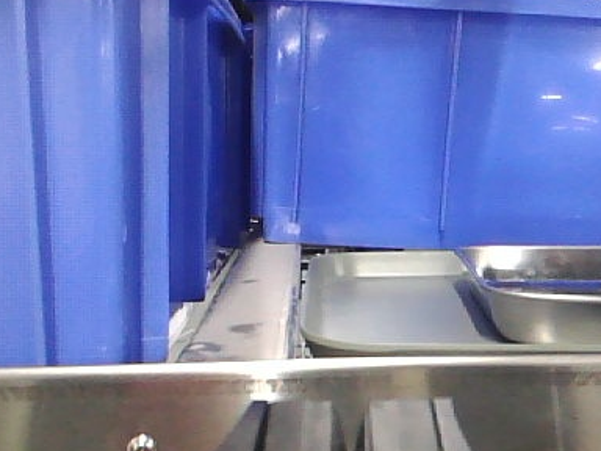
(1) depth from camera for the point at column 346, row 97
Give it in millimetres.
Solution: approx. 507 millimetres
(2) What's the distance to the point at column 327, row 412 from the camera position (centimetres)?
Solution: approx. 10.3 centimetres
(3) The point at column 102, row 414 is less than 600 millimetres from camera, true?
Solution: yes
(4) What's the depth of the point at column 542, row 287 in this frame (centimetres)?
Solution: approx. 48.0 centimetres
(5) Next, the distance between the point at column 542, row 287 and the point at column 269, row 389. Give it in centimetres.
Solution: approx. 28.6 centimetres
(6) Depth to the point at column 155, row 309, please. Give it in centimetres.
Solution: approx. 29.4 centimetres
